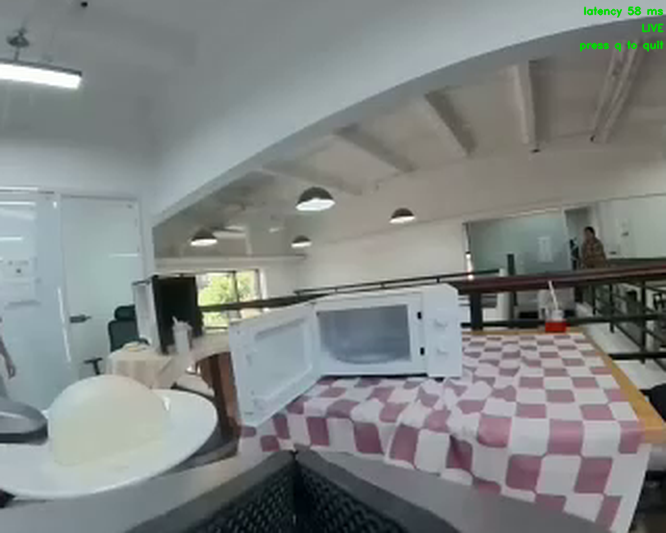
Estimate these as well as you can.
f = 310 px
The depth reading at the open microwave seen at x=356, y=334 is 99cm.
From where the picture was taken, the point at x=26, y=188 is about 227cm away.
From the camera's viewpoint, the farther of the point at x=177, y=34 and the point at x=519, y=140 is the point at x=519, y=140.
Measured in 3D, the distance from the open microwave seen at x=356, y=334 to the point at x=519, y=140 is 610cm.
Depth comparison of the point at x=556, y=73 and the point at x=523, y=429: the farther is the point at x=556, y=73.
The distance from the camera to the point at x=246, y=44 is 246cm.
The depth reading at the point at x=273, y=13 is 227cm.
